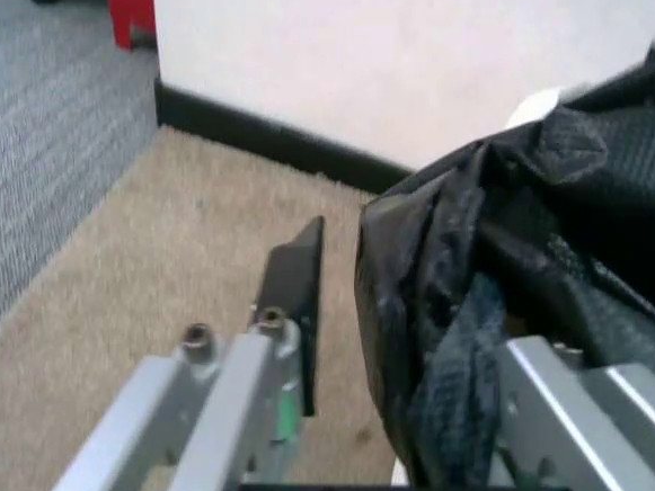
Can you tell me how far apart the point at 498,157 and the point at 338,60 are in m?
0.413

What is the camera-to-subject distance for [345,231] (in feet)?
1.713

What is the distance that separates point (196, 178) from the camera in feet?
1.739

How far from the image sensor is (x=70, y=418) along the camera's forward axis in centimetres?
32.0

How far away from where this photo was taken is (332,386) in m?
0.384

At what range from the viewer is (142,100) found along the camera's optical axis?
2.052 ft

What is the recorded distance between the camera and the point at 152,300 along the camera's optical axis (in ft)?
1.323

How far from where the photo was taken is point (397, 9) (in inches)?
17.67

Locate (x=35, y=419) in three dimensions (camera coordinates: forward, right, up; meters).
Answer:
(0.315, -0.249, -0.112)

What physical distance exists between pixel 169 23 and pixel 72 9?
416 mm

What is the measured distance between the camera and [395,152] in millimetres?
543

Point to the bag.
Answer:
[518, 230]

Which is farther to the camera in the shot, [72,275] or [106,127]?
[106,127]

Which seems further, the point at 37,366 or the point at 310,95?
the point at 310,95

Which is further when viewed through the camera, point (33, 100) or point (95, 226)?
point (33, 100)

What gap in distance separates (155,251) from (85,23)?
53.4cm

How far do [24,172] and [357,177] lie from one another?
45.1 cm

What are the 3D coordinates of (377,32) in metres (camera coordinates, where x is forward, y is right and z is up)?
(0.466, 0.064, 0.205)
